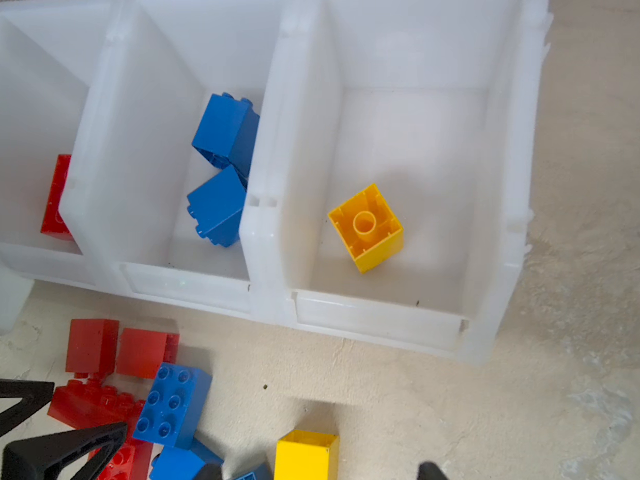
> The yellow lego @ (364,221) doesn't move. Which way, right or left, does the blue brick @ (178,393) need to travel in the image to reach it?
Right.
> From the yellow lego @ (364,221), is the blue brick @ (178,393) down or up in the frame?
Down.
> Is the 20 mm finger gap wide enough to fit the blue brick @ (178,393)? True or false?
False.
